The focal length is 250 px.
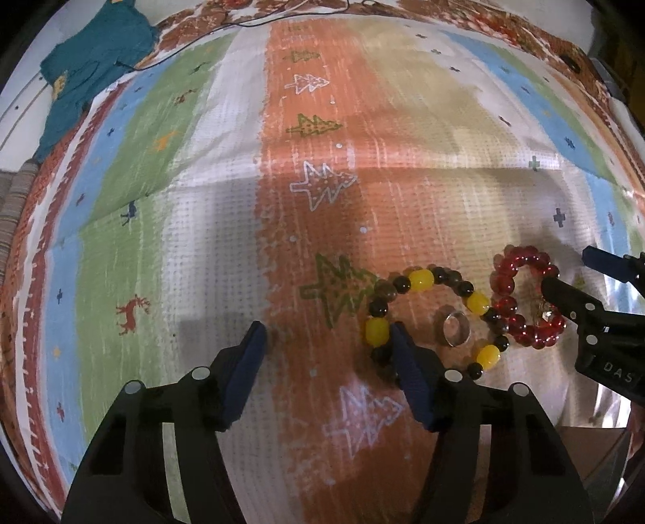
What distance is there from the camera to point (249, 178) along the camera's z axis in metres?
0.149

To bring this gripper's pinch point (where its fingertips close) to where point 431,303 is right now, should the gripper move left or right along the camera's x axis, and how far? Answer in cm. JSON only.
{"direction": "right", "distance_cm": 5.6}

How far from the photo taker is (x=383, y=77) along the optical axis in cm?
19.2

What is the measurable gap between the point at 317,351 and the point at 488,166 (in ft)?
0.587

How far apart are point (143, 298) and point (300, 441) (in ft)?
0.409

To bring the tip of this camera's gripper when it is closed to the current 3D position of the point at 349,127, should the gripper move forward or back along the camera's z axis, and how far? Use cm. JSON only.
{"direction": "forward", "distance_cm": 3.5}

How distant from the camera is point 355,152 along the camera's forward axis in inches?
6.11

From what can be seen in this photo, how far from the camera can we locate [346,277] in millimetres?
128

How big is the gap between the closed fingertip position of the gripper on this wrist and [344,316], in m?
0.016

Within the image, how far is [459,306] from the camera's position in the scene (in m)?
0.123

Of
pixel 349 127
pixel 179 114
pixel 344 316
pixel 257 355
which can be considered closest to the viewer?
pixel 257 355

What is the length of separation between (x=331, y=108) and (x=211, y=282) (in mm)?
163

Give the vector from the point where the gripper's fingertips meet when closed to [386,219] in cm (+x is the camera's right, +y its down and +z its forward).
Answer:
(3.5, -6.1, 0.8)

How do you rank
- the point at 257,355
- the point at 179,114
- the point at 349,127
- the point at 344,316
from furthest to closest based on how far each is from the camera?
1. the point at 179,114
2. the point at 349,127
3. the point at 344,316
4. the point at 257,355

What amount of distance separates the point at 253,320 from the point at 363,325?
5.5 centimetres

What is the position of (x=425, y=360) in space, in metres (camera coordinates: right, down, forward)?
(0.037, 0.036, 0.084)

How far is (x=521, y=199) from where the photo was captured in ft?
0.462

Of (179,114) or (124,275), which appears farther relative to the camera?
(179,114)

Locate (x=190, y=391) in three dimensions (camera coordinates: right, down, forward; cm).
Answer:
(-4.5, 4.1, 6.5)

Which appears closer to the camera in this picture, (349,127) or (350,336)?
(350,336)

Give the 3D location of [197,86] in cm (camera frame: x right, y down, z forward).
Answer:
(-15.3, -21.2, 20.5)

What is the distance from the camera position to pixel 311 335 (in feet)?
0.387

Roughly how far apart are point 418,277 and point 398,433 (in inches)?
3.29

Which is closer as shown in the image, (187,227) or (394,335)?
(394,335)

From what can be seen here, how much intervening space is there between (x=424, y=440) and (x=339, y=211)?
138 millimetres

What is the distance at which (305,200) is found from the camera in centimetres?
14.4

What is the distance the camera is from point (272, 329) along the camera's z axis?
11.9cm
